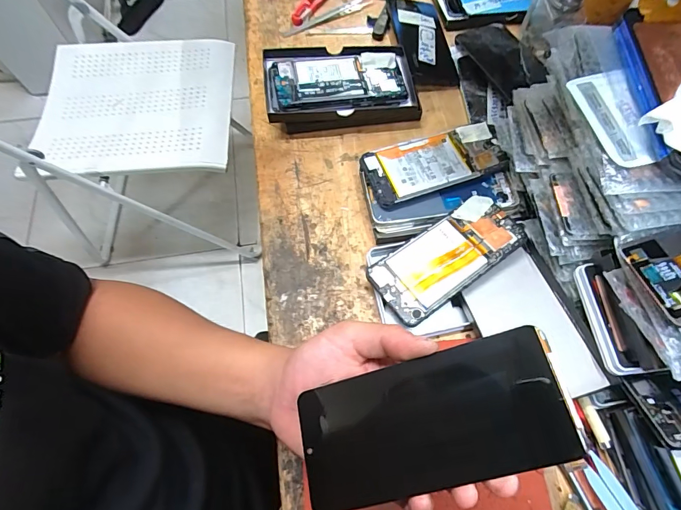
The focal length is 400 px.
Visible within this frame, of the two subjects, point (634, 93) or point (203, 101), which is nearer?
point (634, 93)

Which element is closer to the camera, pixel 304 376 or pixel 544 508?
pixel 304 376

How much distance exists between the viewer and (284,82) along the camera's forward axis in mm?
469

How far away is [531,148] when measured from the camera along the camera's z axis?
1.273ft

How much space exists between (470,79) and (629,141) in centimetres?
25.5

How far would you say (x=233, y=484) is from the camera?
0.415 metres

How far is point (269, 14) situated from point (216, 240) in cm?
61.3

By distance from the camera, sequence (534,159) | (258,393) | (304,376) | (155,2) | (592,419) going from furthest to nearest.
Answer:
(155,2)
(534,159)
(592,419)
(258,393)
(304,376)

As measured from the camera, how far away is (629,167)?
0.289 meters

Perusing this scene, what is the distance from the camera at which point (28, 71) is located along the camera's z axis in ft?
3.933

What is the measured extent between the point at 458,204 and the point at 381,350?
0.232m

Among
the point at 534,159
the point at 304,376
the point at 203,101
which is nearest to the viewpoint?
the point at 304,376

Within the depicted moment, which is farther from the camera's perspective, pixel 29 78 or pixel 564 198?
pixel 29 78

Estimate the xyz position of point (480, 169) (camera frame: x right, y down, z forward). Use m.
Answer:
(0.159, -0.097, 0.435)

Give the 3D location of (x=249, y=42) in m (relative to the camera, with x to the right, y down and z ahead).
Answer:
(-0.118, -0.282, 0.539)

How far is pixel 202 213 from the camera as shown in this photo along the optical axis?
1.222 meters

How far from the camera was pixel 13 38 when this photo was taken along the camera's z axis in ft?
3.553

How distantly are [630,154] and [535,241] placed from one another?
12.8 centimetres

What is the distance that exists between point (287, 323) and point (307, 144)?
0.719 ft

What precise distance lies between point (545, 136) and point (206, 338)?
35.7cm

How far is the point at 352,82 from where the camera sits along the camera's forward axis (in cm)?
47.0

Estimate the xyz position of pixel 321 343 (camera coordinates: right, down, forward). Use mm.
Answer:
(-12, 59, 266)

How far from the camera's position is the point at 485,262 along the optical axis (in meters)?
0.379
